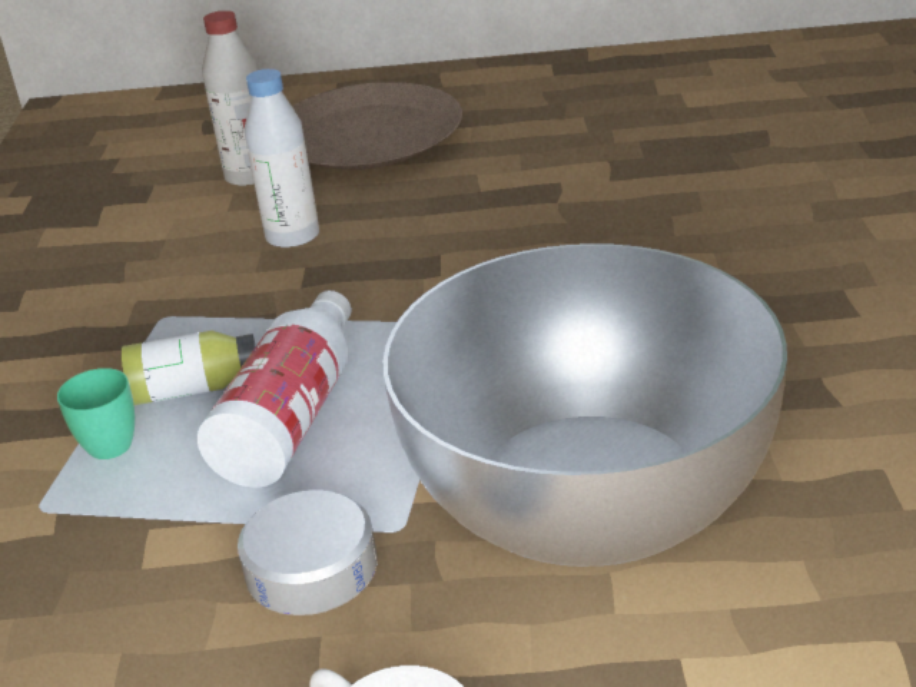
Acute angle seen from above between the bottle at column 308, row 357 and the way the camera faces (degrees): 19°
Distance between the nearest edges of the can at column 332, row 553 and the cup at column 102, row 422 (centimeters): 15.3 centimeters
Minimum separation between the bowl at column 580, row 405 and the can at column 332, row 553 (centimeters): 4.1 centimeters
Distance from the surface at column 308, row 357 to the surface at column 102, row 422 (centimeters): 15.3 centimeters
